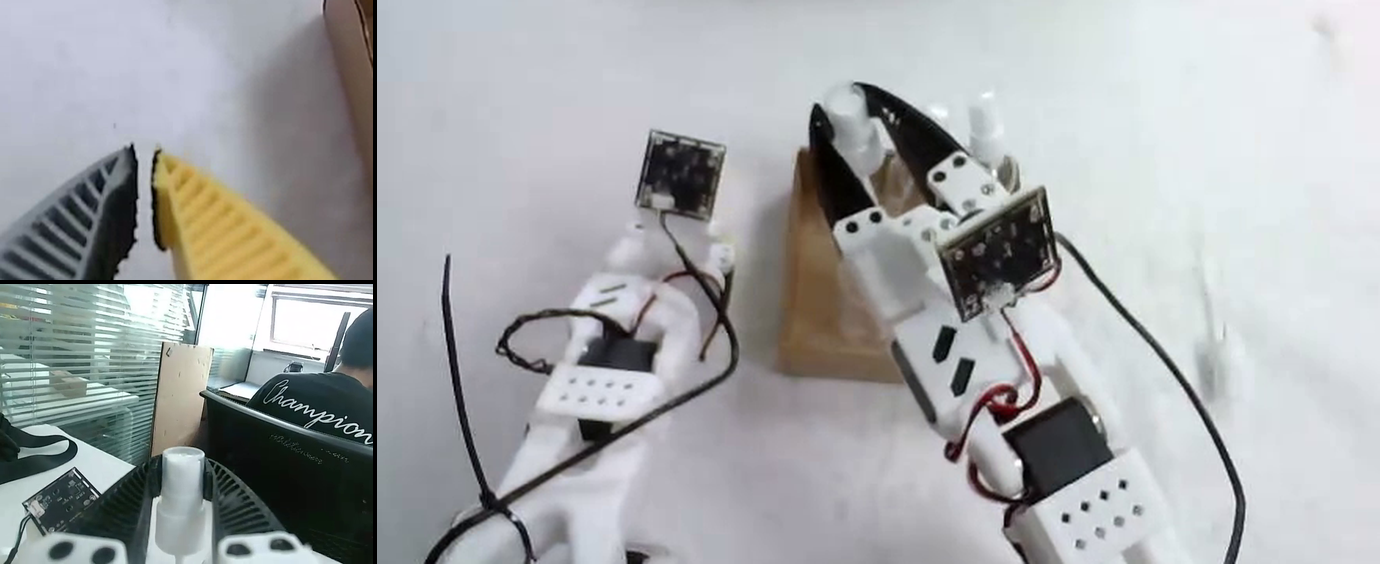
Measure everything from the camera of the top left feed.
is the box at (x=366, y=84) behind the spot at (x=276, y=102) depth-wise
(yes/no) no
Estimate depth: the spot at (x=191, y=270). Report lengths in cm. That's 10.1 centimetres.
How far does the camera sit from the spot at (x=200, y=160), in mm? It's 184 millimetres away.
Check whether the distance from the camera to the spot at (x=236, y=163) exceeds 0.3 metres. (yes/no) no
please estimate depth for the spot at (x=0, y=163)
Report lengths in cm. Estimated at 18.6 centimetres.
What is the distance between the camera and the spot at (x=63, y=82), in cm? That's 19.3 centimetres.
